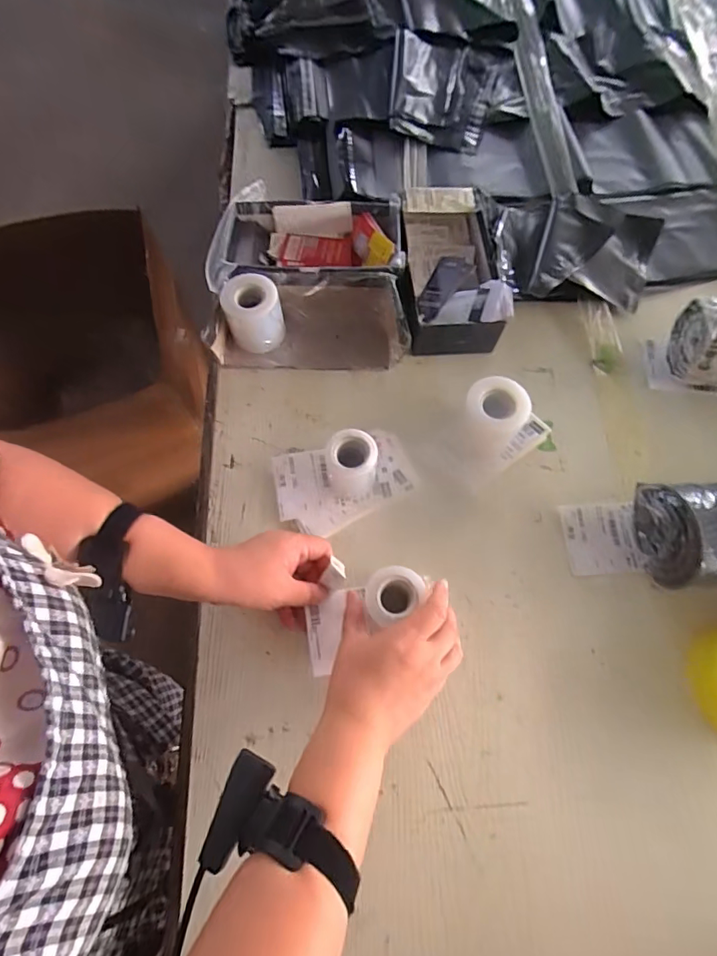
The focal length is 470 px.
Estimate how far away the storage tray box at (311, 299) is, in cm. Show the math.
Edges: (204, 269), (402, 269)
Real size ~ 25.3 cm
Apparent size = 402 - 204 = 198 px
Distance = focal length * real size / apparent size = 470 * 25.3 / 198 = 60.1 cm
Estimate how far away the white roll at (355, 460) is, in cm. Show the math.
Edges: (351, 428), (351, 501)
Real size ~ 7.6 cm
Apparent size = 501 - 428 = 73 px
Distance = focal length * real size / apparent size = 470 * 7.6 / 73 = 48.9 cm
